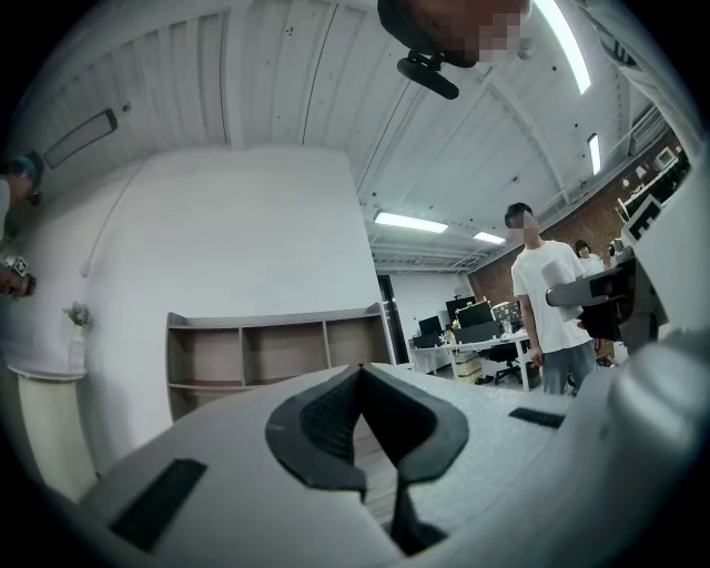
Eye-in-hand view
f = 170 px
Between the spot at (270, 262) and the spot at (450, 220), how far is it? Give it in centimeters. It's about 336.4 cm.
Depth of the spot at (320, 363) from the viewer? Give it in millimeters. About 687 mm.
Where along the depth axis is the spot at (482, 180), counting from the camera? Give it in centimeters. That's 201.3 cm.
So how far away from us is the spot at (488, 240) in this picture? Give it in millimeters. 3206 mm from the camera.
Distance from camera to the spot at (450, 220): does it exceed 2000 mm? yes
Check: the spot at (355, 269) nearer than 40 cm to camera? no
